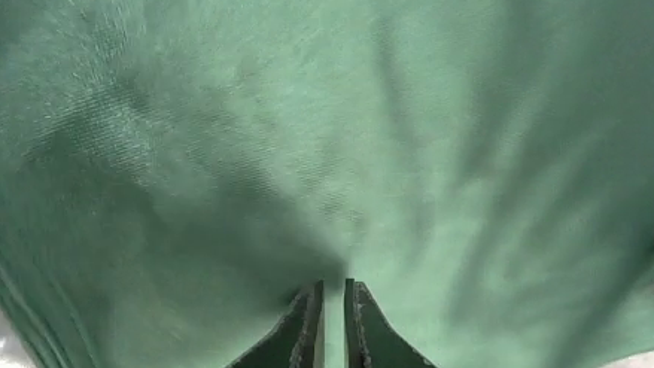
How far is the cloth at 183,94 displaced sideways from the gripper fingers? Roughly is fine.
Left by 3cm.
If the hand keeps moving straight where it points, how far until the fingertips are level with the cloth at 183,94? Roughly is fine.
~1cm.
